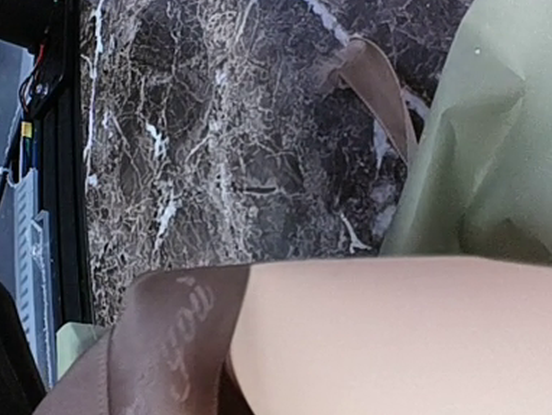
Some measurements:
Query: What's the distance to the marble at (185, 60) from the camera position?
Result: Its depth is about 10.2 inches.
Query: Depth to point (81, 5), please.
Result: The depth is 15.6 inches.
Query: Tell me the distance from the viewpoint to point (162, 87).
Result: About 10.6 inches.
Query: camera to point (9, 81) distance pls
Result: It's 19.8 inches away.
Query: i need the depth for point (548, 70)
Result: That's 3.5 inches.
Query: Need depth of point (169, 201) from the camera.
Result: I'd say 9.6 inches.
